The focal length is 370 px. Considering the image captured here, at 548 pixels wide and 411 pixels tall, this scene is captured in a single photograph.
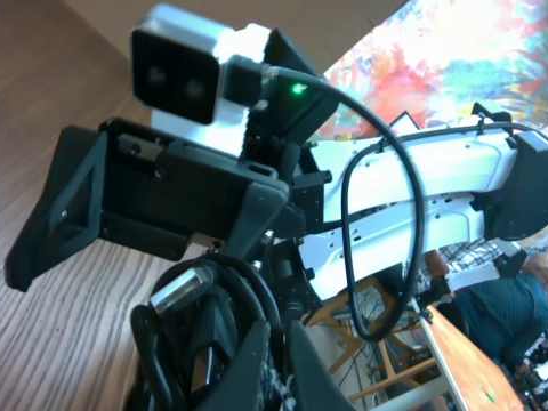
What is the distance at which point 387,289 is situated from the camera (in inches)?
67.56

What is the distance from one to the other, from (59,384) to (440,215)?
15.00 inches

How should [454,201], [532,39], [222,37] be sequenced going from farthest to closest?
1. [532,39]
2. [454,201]
3. [222,37]

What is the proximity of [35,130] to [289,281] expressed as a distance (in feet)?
1.189

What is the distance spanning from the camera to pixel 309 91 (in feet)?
0.824

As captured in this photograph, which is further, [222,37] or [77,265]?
[77,265]

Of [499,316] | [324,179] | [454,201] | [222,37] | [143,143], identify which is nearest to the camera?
[222,37]

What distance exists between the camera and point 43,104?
499mm

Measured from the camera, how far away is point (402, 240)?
1.279 feet

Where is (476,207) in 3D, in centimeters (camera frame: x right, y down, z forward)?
(20.6, 0.2, 37.1)

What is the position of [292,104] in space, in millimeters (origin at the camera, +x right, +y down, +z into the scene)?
(13, -70, 256)

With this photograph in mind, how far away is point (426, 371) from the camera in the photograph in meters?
2.057

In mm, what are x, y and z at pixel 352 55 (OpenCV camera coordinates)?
(486, -931, 2283)

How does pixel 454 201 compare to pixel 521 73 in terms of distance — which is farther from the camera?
pixel 521 73

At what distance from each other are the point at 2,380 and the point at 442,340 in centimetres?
155.2

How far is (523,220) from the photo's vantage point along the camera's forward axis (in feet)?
1.196

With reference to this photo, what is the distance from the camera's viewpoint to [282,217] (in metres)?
0.296

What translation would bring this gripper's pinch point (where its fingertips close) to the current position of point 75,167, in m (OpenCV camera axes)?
(-0.089, -0.051, 0.072)

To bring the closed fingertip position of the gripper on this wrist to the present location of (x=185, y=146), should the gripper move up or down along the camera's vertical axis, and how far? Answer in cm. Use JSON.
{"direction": "up", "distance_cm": 6.5}

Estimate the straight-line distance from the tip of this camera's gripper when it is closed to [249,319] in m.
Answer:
0.020

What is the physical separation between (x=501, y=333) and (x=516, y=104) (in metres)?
1.562

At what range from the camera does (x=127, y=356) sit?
1.225ft

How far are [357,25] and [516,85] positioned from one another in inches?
89.13

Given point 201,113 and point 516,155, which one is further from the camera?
point 516,155

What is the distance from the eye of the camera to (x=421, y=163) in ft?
1.061

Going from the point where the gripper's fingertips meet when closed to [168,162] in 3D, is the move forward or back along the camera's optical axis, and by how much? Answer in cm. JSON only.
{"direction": "forward", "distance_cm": 9.5}

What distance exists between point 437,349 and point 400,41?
1788 mm
